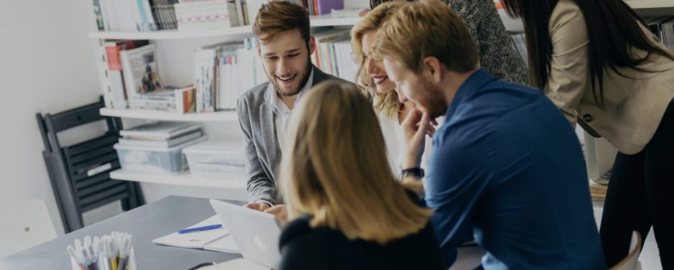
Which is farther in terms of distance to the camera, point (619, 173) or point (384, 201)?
point (619, 173)

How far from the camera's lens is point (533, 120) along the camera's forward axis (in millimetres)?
1550

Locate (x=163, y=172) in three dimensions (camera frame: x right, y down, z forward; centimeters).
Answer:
(-86, 19, 389)

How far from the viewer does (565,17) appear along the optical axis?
6.91 ft

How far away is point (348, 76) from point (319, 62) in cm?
14

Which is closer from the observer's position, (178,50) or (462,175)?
(462,175)

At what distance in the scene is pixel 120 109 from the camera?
391cm

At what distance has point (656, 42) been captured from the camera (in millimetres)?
2193

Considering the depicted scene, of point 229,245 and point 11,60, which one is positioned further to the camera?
point 11,60

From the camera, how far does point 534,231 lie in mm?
1542

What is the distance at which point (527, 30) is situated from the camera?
2166mm

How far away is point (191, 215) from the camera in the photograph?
2.37 meters

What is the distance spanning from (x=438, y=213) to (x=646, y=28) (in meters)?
1.06

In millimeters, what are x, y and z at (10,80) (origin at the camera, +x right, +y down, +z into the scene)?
(-1556, -259, 3734)

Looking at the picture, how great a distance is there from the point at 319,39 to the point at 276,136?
2.32 feet

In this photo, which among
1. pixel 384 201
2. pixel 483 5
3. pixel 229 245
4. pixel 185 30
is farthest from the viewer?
pixel 185 30

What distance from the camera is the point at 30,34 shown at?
12.5 ft

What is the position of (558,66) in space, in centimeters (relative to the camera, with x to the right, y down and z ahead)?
(60, -19, 213)

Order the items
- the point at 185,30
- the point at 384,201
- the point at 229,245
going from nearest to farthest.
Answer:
the point at 384,201, the point at 229,245, the point at 185,30

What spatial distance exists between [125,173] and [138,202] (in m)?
0.29

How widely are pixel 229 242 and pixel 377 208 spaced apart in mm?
854

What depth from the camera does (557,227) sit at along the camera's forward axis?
154 cm

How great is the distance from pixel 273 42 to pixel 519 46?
90cm
